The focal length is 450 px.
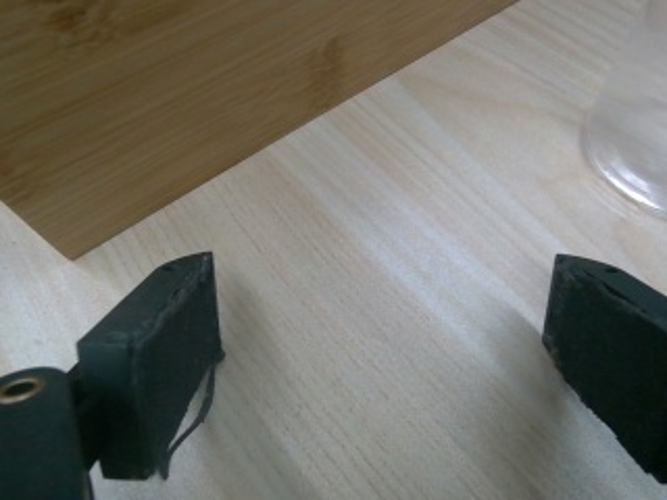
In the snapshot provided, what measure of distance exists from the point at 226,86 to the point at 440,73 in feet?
0.247

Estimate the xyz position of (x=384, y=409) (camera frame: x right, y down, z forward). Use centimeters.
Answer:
(1.1, 3.4, 9.6)

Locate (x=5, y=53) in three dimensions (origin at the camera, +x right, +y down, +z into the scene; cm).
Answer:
(-5.4, -3.2, 7.5)

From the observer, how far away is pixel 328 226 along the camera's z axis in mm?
119

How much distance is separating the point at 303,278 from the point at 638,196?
92 mm

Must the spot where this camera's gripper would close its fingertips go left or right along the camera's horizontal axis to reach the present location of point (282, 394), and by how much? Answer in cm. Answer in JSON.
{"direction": "left", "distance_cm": 2.2}

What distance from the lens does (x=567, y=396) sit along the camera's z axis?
0.315 ft

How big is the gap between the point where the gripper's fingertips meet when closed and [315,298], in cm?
1.6

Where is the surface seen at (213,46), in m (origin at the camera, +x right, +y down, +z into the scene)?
(-0.026, -0.045, 0.099)

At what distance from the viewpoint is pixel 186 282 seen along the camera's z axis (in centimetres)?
7.7

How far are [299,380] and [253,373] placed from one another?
1.0 centimetres

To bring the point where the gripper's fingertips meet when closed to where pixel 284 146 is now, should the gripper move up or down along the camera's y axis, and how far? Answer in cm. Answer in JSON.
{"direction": "up", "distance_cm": 3.7}

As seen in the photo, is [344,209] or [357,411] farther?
[344,209]

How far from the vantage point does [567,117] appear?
0.451ft

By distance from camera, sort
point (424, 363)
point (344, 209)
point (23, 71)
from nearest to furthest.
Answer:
point (23, 71) < point (424, 363) < point (344, 209)

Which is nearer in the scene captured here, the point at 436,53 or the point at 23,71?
the point at 23,71

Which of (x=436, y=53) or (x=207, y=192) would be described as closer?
(x=207, y=192)

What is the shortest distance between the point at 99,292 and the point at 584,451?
0.114 m

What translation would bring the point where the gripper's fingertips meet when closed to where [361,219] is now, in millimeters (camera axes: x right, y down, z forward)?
(-3, -14, 8)

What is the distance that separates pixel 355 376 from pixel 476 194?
0.060 m

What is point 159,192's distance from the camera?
4.66 inches

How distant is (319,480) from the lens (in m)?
0.089

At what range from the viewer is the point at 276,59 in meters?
0.113

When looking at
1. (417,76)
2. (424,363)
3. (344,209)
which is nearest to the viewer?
(424,363)

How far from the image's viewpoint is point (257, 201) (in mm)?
124

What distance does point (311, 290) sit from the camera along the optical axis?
0.361 ft

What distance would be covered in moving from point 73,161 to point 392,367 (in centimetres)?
8.2
